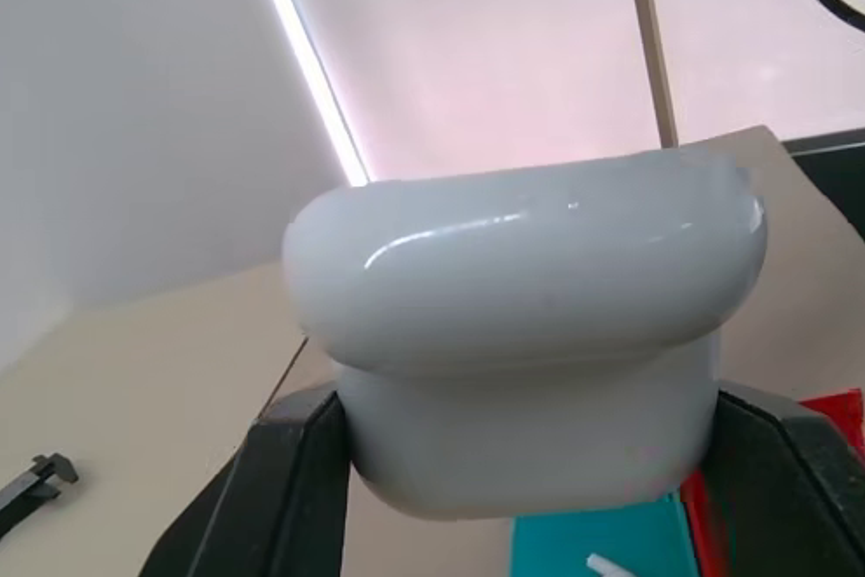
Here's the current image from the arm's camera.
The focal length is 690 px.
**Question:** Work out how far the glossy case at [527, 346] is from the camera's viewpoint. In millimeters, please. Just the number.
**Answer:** 71

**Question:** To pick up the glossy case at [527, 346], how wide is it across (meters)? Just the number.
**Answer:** 0.04

